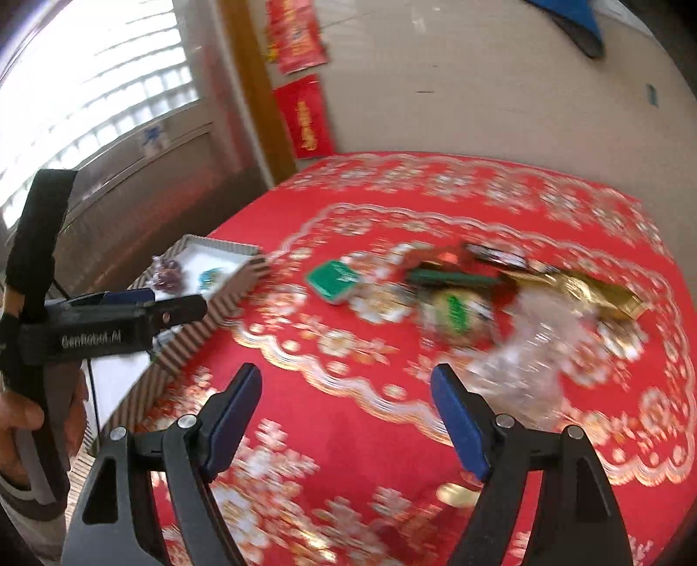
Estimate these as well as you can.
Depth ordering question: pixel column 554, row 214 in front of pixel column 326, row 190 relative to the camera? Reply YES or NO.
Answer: YES.
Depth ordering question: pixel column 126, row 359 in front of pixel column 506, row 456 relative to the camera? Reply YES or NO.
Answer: NO.
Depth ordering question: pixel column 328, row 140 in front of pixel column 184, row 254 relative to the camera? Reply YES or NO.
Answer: NO.
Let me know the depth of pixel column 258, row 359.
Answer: 0.23 metres.
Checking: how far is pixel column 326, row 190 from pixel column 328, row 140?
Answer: 0.30 metres.
